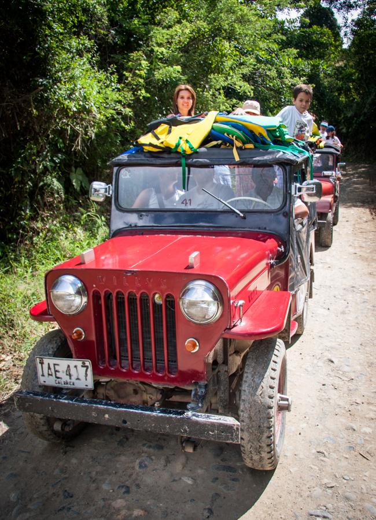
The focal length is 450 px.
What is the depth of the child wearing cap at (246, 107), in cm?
580.7
